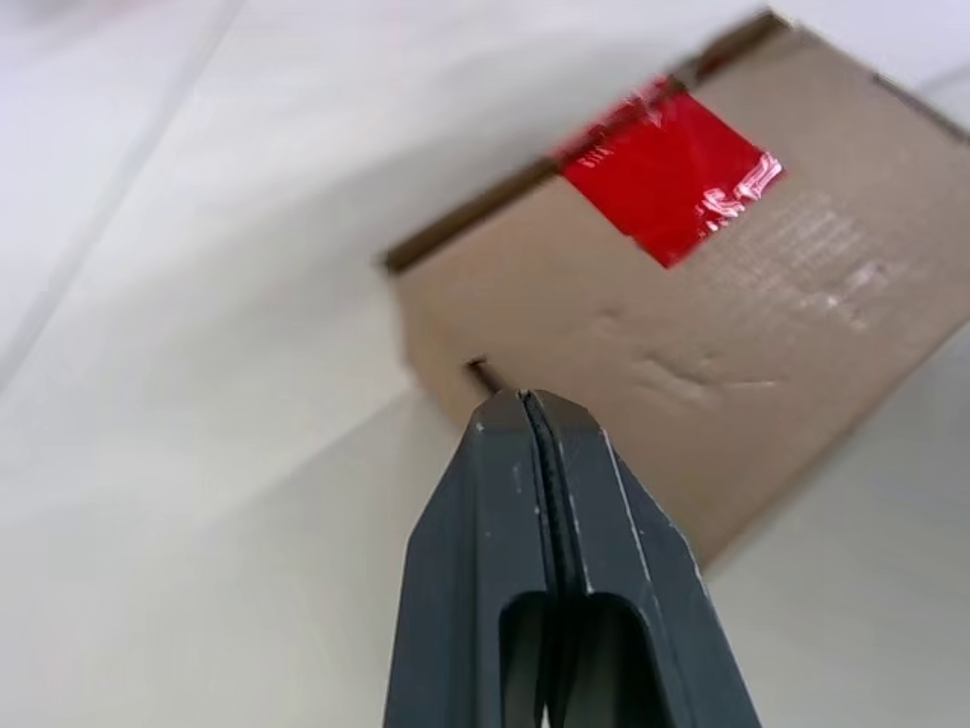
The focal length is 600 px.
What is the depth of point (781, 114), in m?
0.147
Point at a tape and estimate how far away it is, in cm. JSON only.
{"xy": [667, 166], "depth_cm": 14.2}
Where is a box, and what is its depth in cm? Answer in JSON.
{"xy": [714, 332], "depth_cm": 12.2}
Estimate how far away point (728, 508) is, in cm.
10.6
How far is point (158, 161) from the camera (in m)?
0.252
